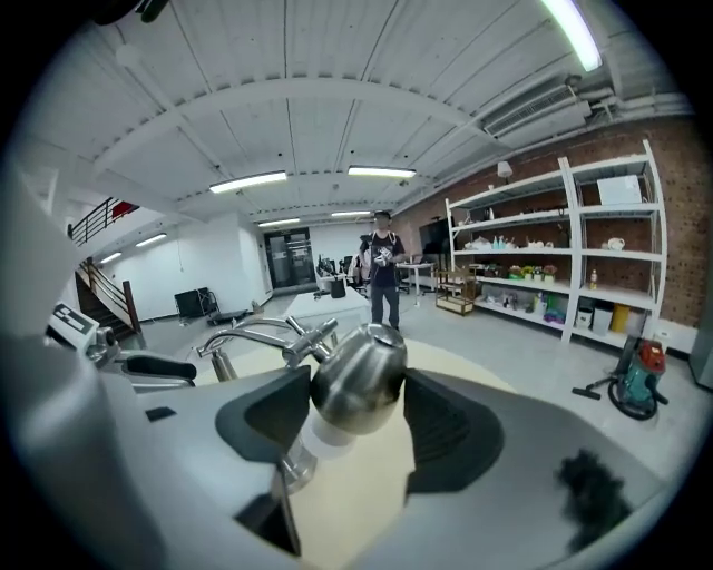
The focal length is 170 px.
**Question:** From where the camera sits, does the spot at x=333, y=160 lie nearer than the spot at x=482, y=225?
A: Yes B: No
**Answer:** B: No

**Question:** From where the camera sits, does the spot at x=431, y=325 lie nearer than the spot at x=212, y=325?
A: No B: Yes
**Answer:** B: Yes

**Question:** From where the camera sits, does the spot at x=508, y=370 lie nearer than the spot at x=476, y=200?
A: Yes B: No
**Answer:** A: Yes

